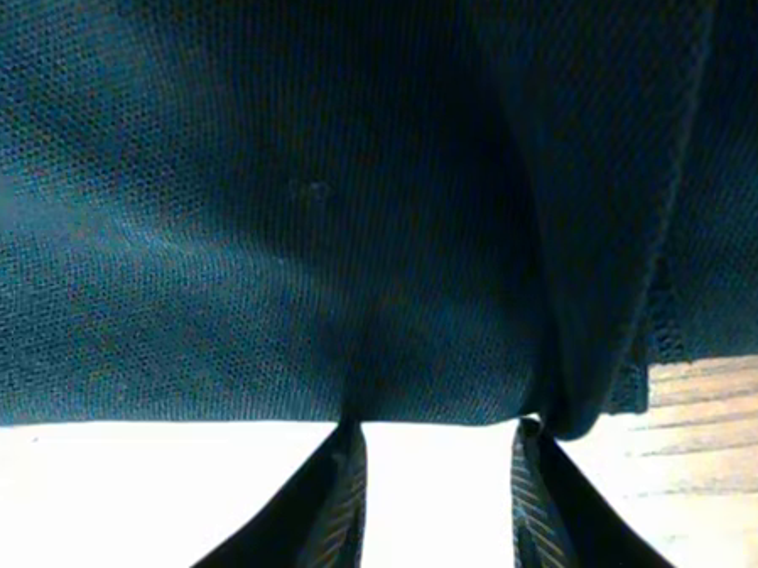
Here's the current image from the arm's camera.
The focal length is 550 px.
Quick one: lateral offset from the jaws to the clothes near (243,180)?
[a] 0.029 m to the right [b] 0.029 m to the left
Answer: b
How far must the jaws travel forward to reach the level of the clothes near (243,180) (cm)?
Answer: 0.7 cm
